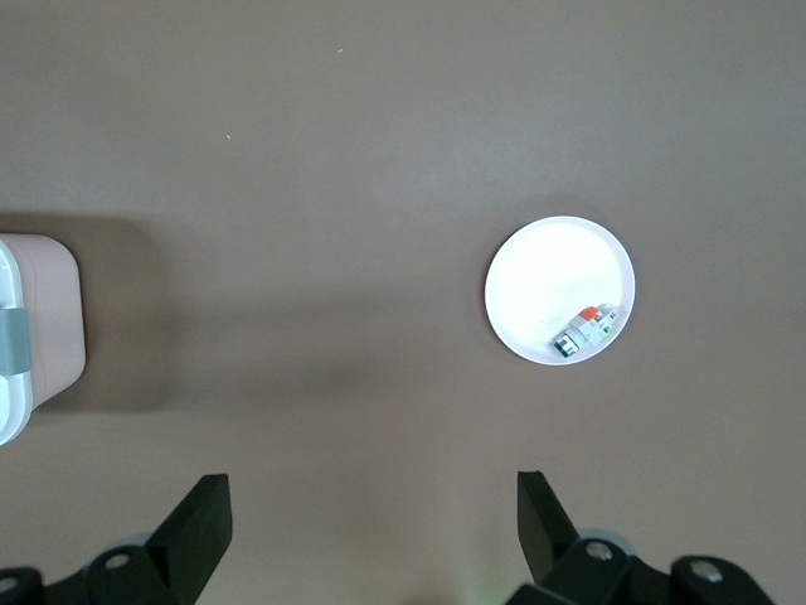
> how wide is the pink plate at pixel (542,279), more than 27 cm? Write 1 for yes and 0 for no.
0
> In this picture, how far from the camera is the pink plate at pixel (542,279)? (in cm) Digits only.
60.9
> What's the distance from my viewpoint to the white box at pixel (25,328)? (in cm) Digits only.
47.4
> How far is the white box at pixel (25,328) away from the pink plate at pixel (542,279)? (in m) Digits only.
0.563
